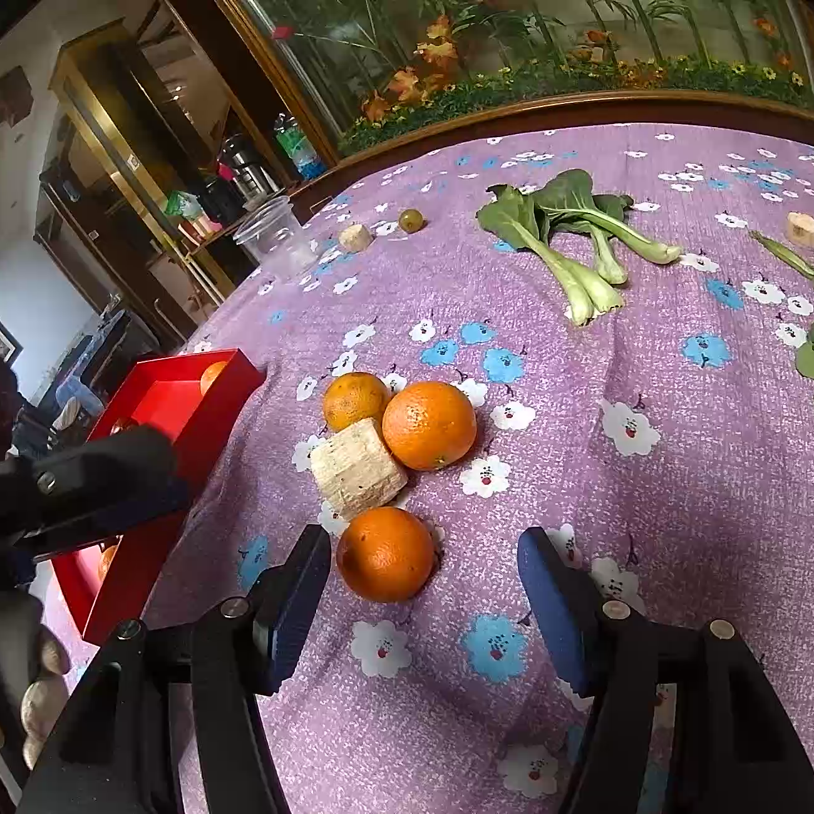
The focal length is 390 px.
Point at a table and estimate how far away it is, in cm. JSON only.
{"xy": [709, 501], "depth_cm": 10.3}
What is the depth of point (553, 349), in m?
0.163
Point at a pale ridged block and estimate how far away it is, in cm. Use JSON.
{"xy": [359, 470], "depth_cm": 14.1}
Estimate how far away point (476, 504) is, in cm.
14.1
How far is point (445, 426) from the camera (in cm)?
13.6
